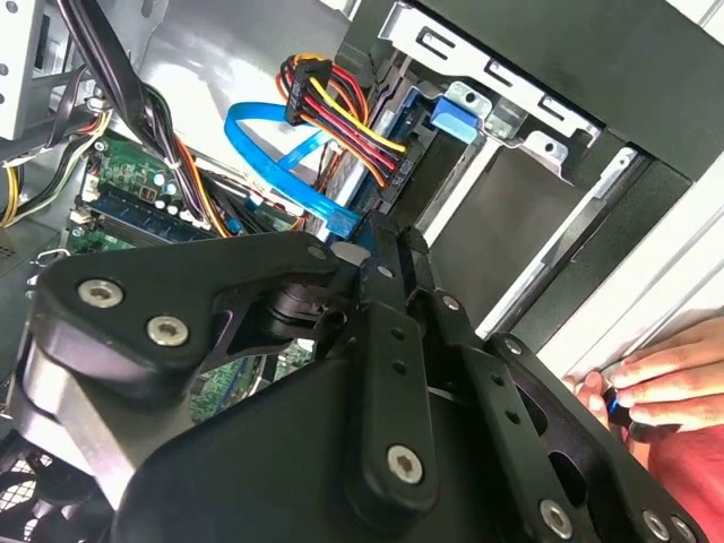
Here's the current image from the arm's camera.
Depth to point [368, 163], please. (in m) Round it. 0.17
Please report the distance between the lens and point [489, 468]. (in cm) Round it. 8
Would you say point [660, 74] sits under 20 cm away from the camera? yes
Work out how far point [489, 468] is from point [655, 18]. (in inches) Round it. 6
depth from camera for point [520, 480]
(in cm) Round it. 7
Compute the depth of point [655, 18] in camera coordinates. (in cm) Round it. 13
